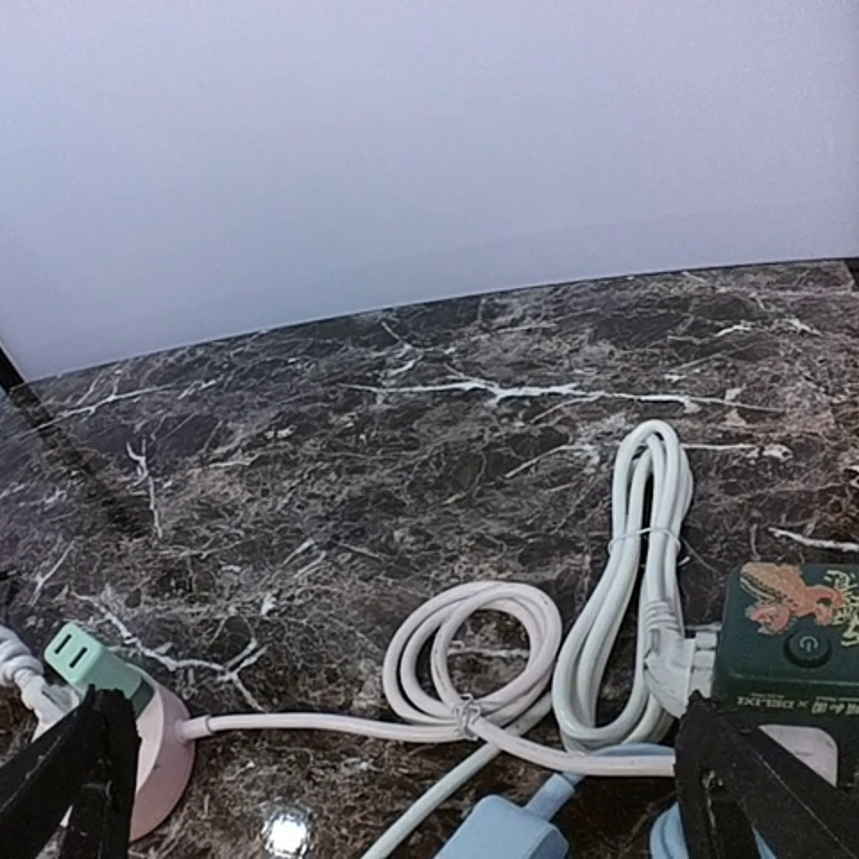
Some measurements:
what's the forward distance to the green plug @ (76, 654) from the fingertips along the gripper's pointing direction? Around 12 centimeters
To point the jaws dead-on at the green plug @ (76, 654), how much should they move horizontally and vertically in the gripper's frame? Left by 17 centimeters; down by 12 centimeters
